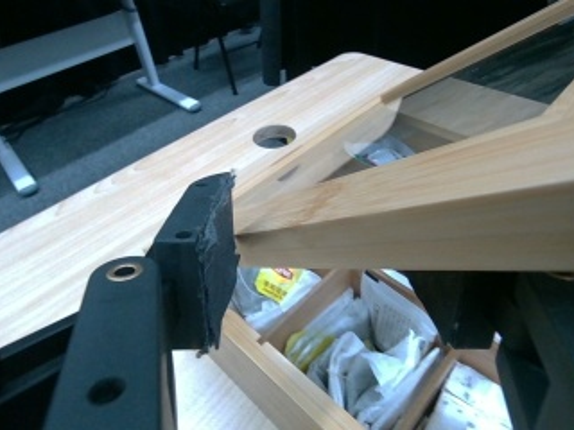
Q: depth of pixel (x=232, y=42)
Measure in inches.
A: approximately 90.7in
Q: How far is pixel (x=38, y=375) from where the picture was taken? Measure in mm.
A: approximately 64mm
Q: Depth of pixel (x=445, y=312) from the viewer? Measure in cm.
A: approximately 8.4cm
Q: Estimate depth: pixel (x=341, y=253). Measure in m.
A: approximately 0.087m
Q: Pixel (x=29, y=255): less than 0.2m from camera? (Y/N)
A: N
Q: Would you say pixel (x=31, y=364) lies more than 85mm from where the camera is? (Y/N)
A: N
